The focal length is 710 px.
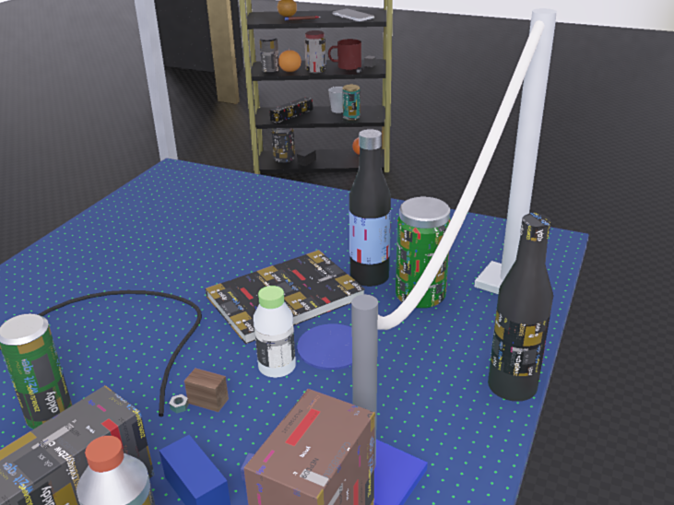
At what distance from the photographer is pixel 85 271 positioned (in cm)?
110.9

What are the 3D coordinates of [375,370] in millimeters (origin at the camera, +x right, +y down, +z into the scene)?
(37, 113, 673)

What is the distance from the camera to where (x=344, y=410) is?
1.927 feet

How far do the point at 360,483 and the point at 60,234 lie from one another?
819mm

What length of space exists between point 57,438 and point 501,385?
49.1 centimetres

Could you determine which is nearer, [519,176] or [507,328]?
[507,328]

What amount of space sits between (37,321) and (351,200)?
1.444ft

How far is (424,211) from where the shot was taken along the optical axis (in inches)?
37.32

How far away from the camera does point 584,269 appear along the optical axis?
7.133 ft

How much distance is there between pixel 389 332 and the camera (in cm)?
96.3

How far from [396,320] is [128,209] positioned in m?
0.74

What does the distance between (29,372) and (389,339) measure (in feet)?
1.45

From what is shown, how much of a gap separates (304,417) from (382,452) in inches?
8.33

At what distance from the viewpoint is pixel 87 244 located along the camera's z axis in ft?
3.87

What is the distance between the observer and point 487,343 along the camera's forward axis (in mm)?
939

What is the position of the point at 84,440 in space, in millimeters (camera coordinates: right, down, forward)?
(-242, 180, 679)

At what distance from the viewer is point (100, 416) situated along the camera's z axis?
0.70 metres

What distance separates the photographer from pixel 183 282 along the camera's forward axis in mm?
1077

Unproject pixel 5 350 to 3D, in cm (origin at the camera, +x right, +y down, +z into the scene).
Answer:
(-35.4, 10.5, 75.7)
